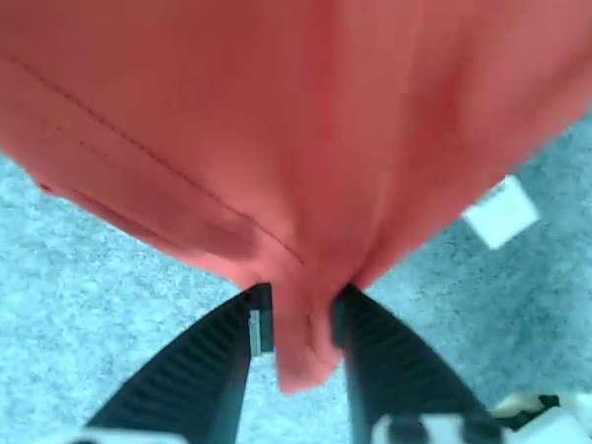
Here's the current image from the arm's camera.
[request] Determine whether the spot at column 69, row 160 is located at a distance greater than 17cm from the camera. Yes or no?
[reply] no
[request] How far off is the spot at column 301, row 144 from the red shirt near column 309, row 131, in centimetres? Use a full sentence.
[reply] The Euclidean distance from the red shirt near column 309, row 131 to the spot at column 301, row 144 measures 0.5cm.
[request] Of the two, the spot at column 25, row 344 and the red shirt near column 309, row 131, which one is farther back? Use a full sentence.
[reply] Between the spot at column 25, row 344 and the red shirt near column 309, row 131, the one lying at greater depth is the spot at column 25, row 344.
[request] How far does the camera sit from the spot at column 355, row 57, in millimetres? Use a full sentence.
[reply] The camera sees the spot at column 355, row 57 at a depth of 117mm.
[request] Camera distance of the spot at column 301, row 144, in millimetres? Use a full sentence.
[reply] The range from the camera to the spot at column 301, row 144 is 128mm.
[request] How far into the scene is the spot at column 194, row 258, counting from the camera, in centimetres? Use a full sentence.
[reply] Seen from the camera, the spot at column 194, row 258 lies at a depth of 13.5cm.
